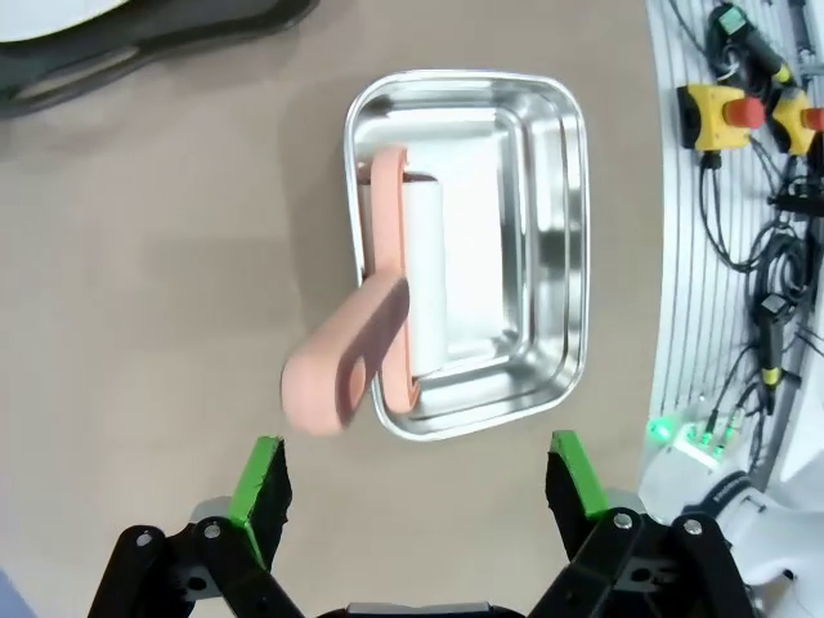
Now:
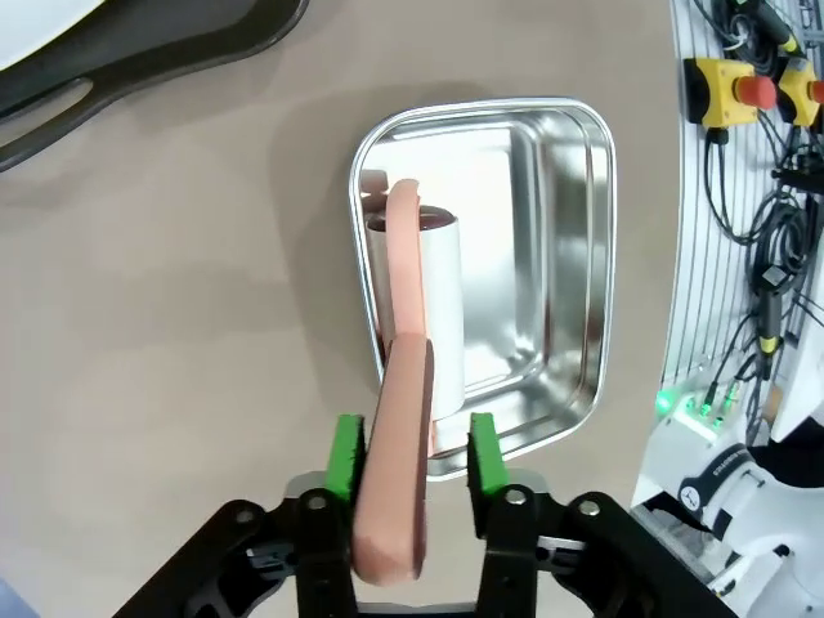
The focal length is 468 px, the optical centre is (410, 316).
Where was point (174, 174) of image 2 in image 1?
[197, 133]
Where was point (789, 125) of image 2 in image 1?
[786, 155]
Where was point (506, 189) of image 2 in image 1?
[492, 171]
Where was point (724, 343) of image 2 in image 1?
[724, 373]
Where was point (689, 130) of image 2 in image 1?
[683, 156]
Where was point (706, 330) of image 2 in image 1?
[706, 360]
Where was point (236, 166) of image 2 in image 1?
[251, 131]
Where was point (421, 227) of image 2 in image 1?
[404, 180]
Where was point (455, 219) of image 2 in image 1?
[436, 180]
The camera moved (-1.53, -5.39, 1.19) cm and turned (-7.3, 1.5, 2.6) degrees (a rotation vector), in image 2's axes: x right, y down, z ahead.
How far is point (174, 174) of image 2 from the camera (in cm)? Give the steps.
In image 1: (197, 133)
Lens distortion: too large to triangulate
Depth by eye ≈ 19.2 cm
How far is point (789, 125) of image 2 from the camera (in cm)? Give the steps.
In image 1: (786, 155)
Lens distortion: too large to triangulate
Depth by eye ≈ 50.9 cm
